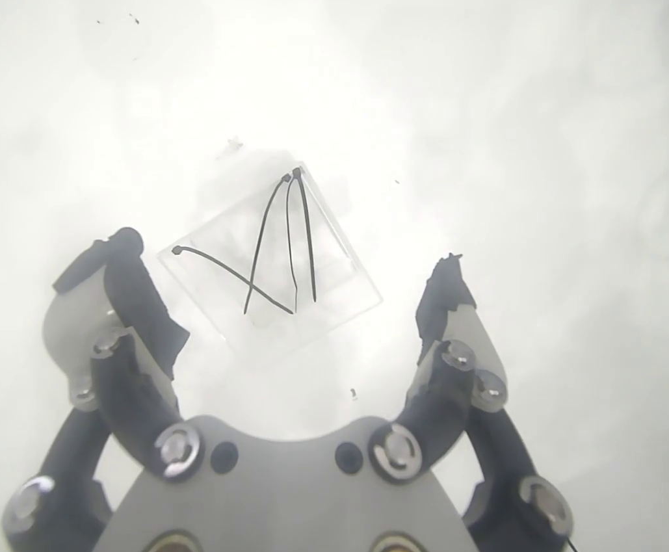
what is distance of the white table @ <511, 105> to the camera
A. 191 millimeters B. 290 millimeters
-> A
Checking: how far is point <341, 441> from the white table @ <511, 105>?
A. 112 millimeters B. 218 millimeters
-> B
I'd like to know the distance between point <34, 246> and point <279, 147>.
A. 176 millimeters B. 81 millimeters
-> A
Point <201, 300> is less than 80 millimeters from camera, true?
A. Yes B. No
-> B
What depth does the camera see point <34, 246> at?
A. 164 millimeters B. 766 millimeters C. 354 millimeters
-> A
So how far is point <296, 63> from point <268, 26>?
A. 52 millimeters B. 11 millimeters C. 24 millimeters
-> C
